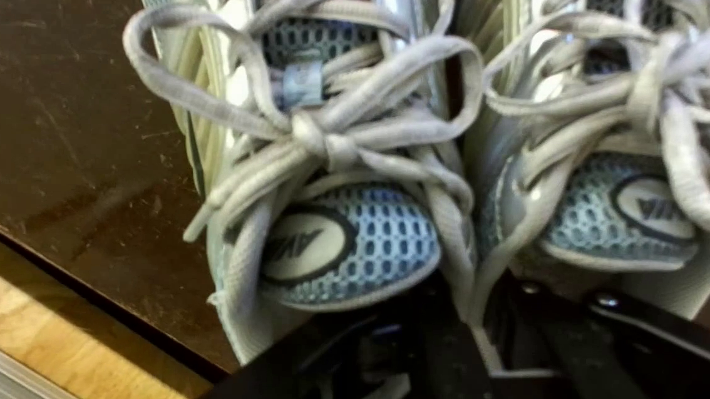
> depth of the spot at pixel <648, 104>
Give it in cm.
10.0 centimeters
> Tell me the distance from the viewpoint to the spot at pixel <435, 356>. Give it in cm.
9.1 centimeters
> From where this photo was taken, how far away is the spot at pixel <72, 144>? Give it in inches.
11.5 inches
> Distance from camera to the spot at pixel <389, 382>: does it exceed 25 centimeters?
no
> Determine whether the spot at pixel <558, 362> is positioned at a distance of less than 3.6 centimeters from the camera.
no
